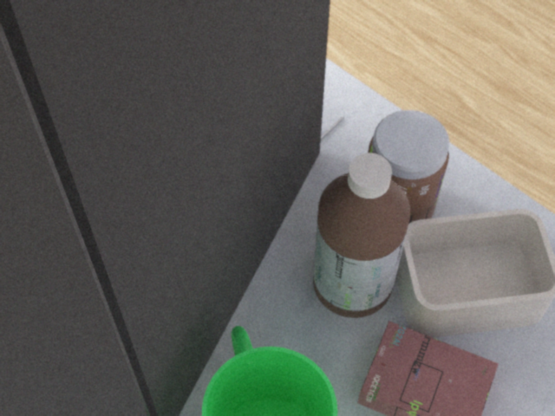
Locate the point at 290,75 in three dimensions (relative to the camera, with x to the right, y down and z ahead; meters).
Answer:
(0.010, -0.095, 0.652)

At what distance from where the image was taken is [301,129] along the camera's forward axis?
0.744 meters

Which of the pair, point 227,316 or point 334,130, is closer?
point 227,316

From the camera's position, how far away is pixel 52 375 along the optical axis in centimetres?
52.3

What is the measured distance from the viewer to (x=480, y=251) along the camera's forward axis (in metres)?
0.792

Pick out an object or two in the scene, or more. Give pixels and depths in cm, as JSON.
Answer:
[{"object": "box", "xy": [425, 377], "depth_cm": 70.8}, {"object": "mug", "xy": [268, 383], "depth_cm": 69.0}]

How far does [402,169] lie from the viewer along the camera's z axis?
71.8 centimetres

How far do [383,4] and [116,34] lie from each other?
173.8 centimetres

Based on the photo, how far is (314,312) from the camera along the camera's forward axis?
0.766 m

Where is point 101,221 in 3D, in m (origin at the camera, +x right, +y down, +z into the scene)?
(-0.084, 0.006, 0.433)

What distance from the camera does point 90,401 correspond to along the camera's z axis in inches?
22.55

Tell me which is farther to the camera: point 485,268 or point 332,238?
point 485,268

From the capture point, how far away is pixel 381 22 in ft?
6.604

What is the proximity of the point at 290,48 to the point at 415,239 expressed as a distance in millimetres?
224

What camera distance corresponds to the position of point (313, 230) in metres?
0.807

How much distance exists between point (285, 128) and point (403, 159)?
0.100 metres

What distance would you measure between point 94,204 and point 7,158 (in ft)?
0.251

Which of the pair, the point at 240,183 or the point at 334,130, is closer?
the point at 240,183
